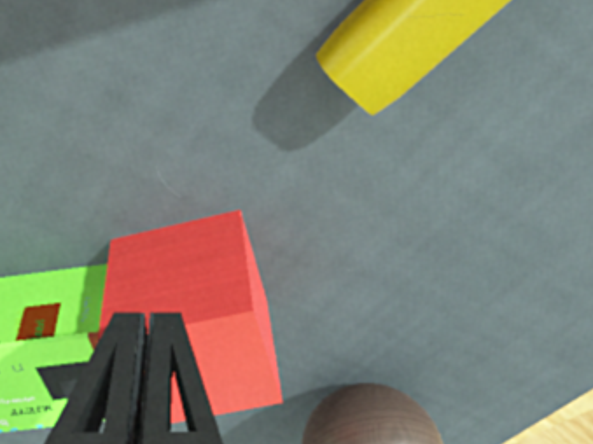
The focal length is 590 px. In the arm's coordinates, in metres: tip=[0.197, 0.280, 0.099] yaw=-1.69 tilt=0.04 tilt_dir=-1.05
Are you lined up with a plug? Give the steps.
Plug: at (429, 7)
Where the gripper would land: (155, 193)
Error right in the picture ~ 0.050 m
Error up in the picture ~ 0.047 m
Picture right, in the arm's axes = (cos(yaw), sin(yaw)) = (cos(-1.69), sin(-1.69)) = (-0.119, -0.993)
Picture up, in the arm's axes = (-sin(yaw), cos(yaw)) = (0.993, -0.119)
Move = error right * picture right + error up * picture up = 0.050 * (-0.119, -0.993) + 0.047 * (0.993, -0.119) = (0.041, -0.055) m
Target = tip + move = (0.197, 0.280) + (0.041, -0.055) = (0.238, 0.225) m
Length of the move = sqrt(0.041**2 + (-0.055)**2) = 0.069 m
Lined up (within 0.02 m)? 0.069 >= 0.02, so no
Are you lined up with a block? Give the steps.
Block: at (209, 301)
Where the gripper would land: (155, 193)
Error right in the picture ~ 0.011 m
Error up in the picture ~ -0.008 m
Picture right, in the arm's axes = (cos(yaw), sin(yaw)) = (cos(-1.69), sin(-1.69)) = (-0.119, -0.993)
Picture up, in the arm's axes = (-sin(yaw), cos(yaw)) = (0.993, -0.119)
Move = error right * picture right + error up * picture up = 0.011 * (-0.119, -0.993) + (-0.008) * (0.993, -0.119) = (-0.009, -0.010) m
Target = tip + move = (0.197, 0.280) + (-0.009, -0.010) = (0.188, 0.270) m
Length of the move = sqrt((-0.009)**2 + (-0.010)**2) = 0.013 m
Lined up (within 0.02 m)? 0.013 < 0.02, so yes
